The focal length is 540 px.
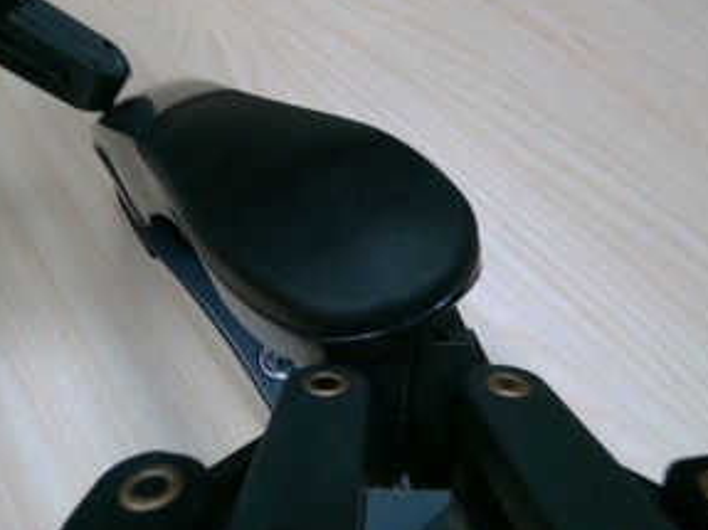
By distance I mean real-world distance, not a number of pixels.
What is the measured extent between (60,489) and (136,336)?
0.068 m

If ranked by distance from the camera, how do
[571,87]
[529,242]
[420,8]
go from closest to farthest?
1. [529,242]
2. [571,87]
3. [420,8]

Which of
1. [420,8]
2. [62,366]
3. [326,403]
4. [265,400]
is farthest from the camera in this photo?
[420,8]

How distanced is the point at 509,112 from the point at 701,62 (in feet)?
0.395

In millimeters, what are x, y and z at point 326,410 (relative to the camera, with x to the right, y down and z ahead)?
(-4, 19, 69)

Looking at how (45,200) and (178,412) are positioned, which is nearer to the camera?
(178,412)

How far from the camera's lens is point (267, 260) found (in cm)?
9.3

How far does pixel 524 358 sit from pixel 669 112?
171 millimetres

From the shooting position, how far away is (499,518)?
0.216ft

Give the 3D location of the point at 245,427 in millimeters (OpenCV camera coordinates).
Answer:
(-45, 68, 222)

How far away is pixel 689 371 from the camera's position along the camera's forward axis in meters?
0.231

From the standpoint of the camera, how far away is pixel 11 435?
8.73 inches

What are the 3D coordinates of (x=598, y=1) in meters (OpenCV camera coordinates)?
(0.153, -0.166, 0.340)

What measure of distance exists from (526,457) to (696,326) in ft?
0.736

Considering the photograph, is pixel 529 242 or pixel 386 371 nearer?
pixel 386 371

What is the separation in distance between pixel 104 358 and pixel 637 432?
0.229 m

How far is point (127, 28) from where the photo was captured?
0.339m

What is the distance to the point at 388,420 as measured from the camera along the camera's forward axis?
8.2cm

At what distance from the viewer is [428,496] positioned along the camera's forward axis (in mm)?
195

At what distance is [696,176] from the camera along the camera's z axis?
0.911 feet

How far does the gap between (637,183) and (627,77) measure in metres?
0.075

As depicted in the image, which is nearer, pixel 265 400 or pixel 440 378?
pixel 440 378

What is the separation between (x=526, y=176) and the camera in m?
0.279
